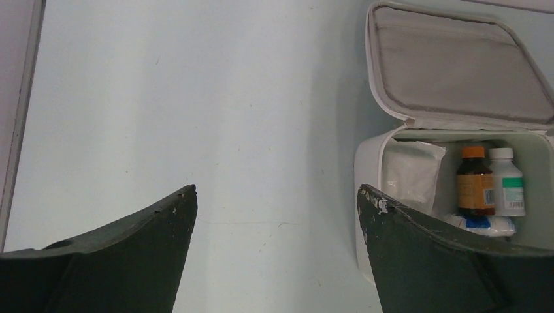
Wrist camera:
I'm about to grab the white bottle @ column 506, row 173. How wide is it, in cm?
3.8 centimetres.
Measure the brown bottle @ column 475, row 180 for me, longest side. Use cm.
9.9 centimetres.
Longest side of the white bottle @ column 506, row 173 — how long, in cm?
9.8 centimetres.
